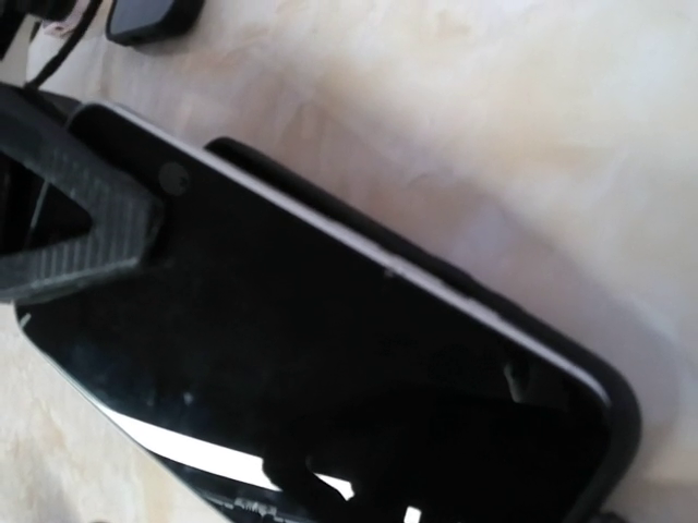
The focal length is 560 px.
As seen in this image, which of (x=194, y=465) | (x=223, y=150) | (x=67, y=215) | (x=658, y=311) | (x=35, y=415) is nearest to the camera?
(x=658, y=311)

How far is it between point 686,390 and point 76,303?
13.6 cm

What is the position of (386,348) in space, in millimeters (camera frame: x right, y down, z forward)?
(8, 16, 101)

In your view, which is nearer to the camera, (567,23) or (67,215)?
(567,23)

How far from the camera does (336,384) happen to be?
0.345 ft

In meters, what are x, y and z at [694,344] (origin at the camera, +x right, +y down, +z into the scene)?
(0.062, 0.015, 0.089)

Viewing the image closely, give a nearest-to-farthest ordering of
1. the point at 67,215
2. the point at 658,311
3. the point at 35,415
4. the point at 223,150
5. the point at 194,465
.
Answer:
the point at 658,311
the point at 194,465
the point at 67,215
the point at 223,150
the point at 35,415

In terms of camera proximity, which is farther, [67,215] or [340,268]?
[67,215]

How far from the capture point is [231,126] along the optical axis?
0.19 metres

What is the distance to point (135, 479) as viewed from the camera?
20.3cm

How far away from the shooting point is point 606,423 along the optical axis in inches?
3.48

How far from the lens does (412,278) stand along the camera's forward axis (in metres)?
0.10

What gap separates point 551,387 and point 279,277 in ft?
0.18

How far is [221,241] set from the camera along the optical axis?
11.6cm

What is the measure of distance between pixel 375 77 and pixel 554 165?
0.06m

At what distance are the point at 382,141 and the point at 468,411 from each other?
0.07 meters

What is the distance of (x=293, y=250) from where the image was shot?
0.11 metres

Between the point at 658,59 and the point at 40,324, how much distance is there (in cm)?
16.0

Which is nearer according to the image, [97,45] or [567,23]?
[567,23]

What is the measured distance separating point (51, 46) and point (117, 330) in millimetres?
318

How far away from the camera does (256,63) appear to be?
0.18 meters

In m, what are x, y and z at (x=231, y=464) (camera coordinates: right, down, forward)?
(-0.024, 0.044, 0.115)

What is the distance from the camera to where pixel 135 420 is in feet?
0.41
